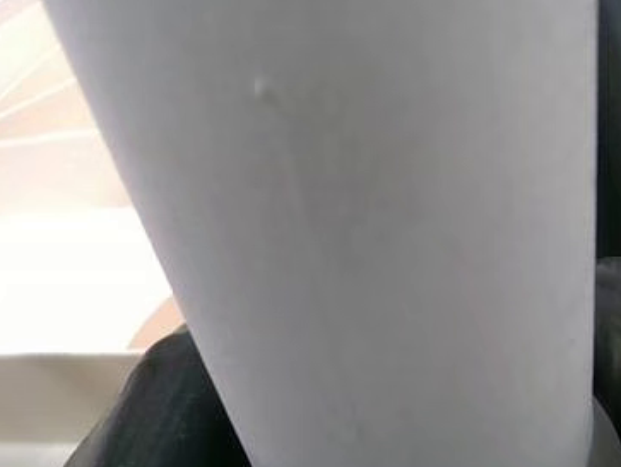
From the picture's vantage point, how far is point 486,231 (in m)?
0.051

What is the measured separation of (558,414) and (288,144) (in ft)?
0.104

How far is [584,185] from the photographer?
5.4 cm

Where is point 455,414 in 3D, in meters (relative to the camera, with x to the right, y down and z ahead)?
(0.012, 0.014, 0.054)

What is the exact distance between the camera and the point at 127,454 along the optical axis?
6.2 cm

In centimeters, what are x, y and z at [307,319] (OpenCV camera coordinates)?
(0.0, 0.7, 5.5)

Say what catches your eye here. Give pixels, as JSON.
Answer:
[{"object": "leg", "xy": [366, 190]}]

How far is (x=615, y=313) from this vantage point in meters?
0.070

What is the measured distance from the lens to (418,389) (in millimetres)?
54

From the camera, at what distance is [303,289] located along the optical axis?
54 millimetres

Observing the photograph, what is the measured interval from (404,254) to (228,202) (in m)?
0.014

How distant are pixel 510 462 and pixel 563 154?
26 mm

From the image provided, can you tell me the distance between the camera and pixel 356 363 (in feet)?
0.179

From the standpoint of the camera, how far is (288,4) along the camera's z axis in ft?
0.171

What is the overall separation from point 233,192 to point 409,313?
16 mm
